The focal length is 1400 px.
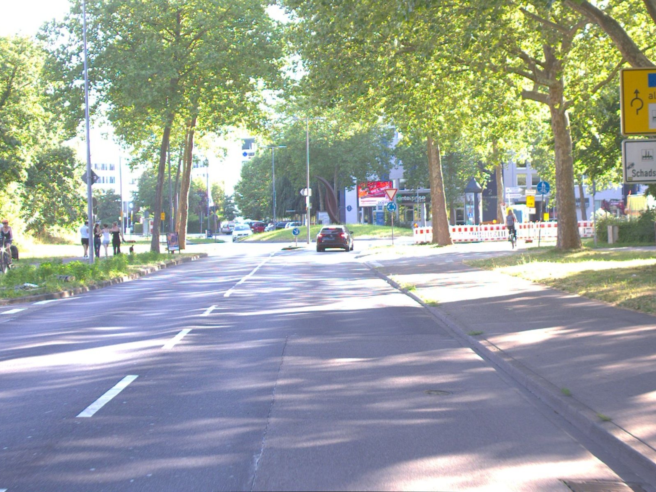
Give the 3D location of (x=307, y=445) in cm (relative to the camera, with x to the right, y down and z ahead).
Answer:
(-14, 136, 962)

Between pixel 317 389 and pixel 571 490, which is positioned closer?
pixel 571 490

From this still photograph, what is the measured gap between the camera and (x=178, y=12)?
206 feet

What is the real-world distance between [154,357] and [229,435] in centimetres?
590

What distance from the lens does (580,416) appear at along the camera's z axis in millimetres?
11073

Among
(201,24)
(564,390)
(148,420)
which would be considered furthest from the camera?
(201,24)

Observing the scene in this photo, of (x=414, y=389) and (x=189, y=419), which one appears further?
(x=414, y=389)

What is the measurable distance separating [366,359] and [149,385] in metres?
3.67

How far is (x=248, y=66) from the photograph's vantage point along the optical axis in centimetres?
6146

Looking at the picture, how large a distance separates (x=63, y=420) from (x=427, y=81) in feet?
106

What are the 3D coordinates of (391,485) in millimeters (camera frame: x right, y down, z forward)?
(369, 1382, 8174)

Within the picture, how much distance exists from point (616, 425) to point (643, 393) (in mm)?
1861

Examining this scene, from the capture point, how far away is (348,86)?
46176 mm

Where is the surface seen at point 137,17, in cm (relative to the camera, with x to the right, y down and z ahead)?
(-848, -1009, 6253)

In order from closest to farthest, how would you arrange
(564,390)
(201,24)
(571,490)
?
(571,490), (564,390), (201,24)

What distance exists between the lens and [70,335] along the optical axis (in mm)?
19400

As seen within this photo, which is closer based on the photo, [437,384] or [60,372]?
[437,384]

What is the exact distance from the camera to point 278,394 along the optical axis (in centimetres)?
1240

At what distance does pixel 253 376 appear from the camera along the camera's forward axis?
45.3ft

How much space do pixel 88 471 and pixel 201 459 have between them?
858 millimetres

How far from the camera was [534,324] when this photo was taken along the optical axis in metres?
19.7

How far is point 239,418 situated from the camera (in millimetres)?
10738

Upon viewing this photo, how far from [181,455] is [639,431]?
3.21 metres
